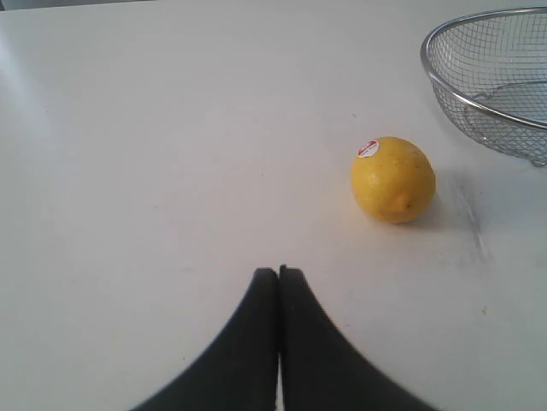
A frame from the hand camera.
Depth ordering question: the basket seen at (x=444, y=86) in front of the counter seen at (x=128, y=128) relative to the camera? Write 1 for yes and 0 for no.
=> 1
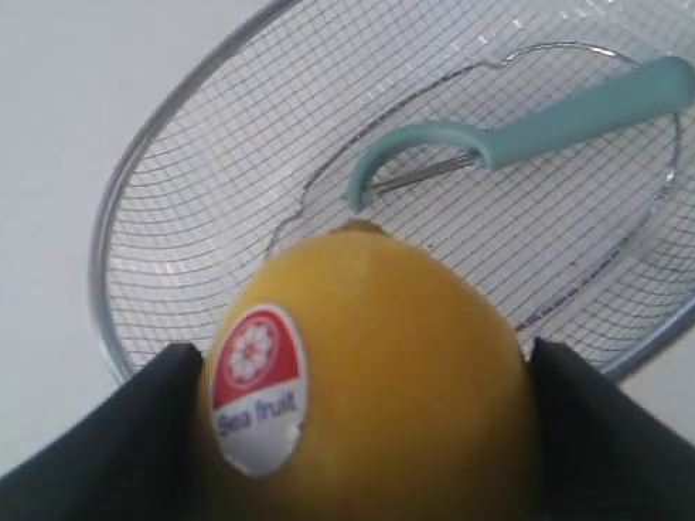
Depth ordering question: the surface at (x=480, y=48) in front of the surface at (x=268, y=373) relative to the camera? Write 1 for yes and 0 for no.
=> 0
